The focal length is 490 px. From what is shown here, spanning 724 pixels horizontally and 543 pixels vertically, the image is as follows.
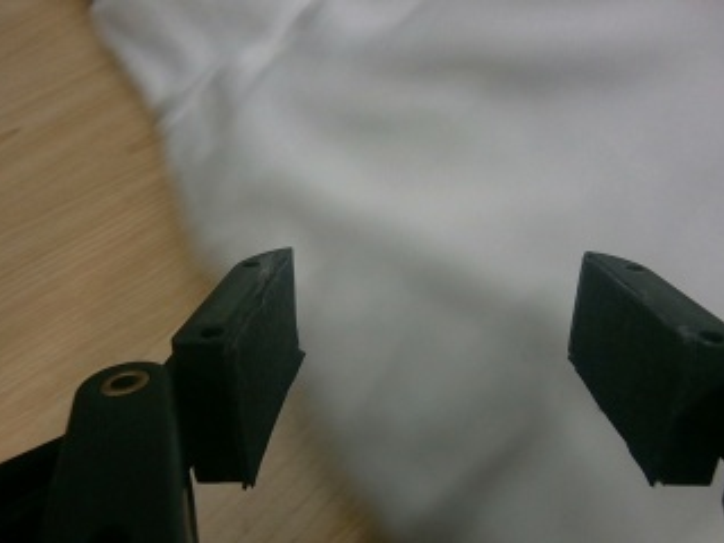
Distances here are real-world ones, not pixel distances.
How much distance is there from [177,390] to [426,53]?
197 millimetres

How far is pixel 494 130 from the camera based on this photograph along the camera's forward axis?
0.630 ft

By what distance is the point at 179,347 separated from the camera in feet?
0.235

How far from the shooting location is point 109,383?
2.78 inches

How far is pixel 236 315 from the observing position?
0.258 feet

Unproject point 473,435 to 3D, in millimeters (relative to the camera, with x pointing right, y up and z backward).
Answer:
(32, -46, -136)

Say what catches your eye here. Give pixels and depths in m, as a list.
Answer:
- white garment [501,204]: 0.174 m

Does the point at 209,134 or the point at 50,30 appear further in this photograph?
the point at 50,30

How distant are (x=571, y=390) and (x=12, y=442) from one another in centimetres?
17.3

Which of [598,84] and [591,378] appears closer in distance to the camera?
[591,378]

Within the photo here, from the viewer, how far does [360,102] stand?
8.34 inches

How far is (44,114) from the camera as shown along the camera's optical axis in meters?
0.246

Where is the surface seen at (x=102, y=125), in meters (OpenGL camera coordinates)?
(-0.120, 0.068, -0.235)

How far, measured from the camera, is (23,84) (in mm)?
262

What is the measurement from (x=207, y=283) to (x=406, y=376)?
8.2 centimetres

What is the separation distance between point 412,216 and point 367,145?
0.133 feet

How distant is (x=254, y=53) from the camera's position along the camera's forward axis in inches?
9.74

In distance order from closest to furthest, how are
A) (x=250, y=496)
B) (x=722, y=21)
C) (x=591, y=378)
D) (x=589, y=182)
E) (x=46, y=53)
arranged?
(x=591, y=378)
(x=250, y=496)
(x=589, y=182)
(x=722, y=21)
(x=46, y=53)
